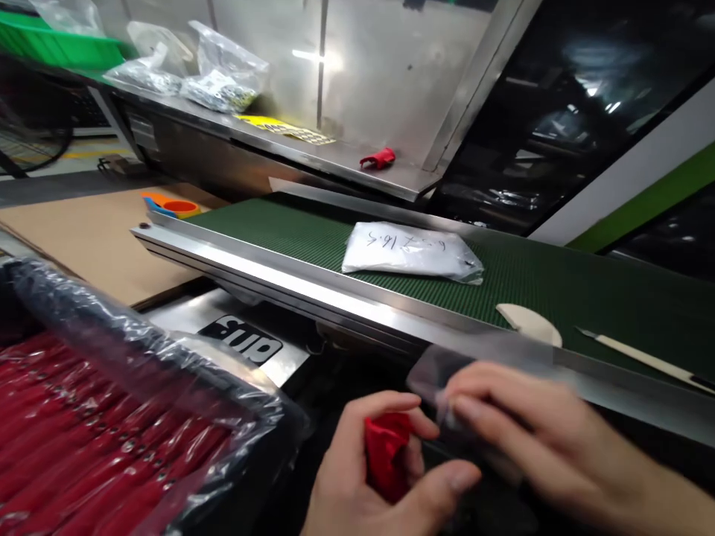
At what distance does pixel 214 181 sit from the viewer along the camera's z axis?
89.1cm

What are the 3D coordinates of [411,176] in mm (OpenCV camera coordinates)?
(115, -256, 490)

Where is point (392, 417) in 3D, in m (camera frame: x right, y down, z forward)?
(0.023, 0.127, 0.149)

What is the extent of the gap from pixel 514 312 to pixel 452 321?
97mm

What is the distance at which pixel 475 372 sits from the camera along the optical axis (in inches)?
6.18

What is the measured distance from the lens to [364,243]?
0.427m

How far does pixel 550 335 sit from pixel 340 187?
60.6cm

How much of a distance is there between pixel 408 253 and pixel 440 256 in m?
0.058

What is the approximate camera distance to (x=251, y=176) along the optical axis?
777mm

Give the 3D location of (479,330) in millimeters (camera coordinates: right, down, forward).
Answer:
(157, 108, 289)

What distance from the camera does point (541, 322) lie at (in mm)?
296

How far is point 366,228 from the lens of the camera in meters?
0.476

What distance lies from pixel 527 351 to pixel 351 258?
29.7 cm

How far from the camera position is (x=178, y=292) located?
1.928 feet

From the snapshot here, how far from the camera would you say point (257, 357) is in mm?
493

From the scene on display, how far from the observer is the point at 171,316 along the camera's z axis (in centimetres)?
55.8
